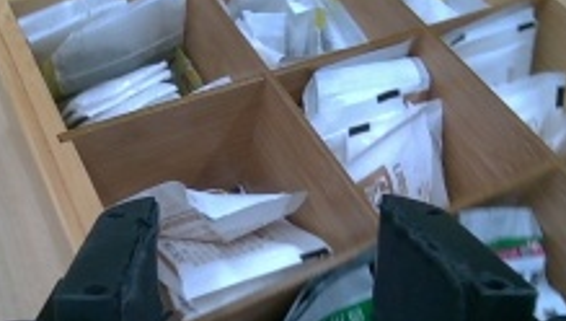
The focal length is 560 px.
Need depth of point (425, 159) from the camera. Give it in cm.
approx. 21.5 centimetres
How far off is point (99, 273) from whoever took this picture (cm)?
approx. 7.3 centimetres
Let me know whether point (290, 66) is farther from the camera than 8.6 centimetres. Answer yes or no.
yes
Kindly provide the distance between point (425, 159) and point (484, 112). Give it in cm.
approx. 2.6 centimetres
